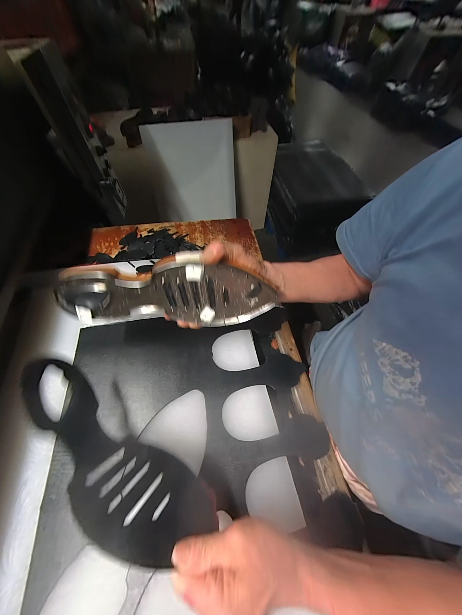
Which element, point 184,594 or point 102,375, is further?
point 102,375

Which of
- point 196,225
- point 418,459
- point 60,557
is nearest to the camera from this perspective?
point 418,459

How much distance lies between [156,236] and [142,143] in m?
1.10

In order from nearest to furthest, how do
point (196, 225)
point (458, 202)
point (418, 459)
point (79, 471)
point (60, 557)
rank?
1. point (458, 202)
2. point (418, 459)
3. point (79, 471)
4. point (60, 557)
5. point (196, 225)

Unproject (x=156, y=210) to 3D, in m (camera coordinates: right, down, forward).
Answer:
(-0.517, -0.675, 1.489)

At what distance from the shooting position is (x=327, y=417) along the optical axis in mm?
358

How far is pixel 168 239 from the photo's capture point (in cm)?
58.8

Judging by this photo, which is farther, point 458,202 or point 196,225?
point 196,225

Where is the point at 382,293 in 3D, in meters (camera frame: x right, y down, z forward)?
(0.173, -0.016, 0.243)

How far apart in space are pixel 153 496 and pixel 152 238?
21.52 inches

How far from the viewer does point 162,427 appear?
0.32 meters

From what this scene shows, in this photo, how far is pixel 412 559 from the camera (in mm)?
235

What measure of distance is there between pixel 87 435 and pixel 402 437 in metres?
0.35

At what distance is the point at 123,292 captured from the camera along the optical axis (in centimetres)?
28.9

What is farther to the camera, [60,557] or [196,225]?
[196,225]

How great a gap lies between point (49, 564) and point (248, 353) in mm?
358

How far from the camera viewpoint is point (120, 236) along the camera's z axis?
60.1 centimetres

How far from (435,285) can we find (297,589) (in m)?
0.29

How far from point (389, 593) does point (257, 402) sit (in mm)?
214

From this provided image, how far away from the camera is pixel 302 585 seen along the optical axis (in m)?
0.19

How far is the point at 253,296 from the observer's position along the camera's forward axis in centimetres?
29.6

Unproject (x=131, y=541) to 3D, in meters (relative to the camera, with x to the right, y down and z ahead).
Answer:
(-0.092, 0.218, 0.199)

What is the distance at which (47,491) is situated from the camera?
0.919ft
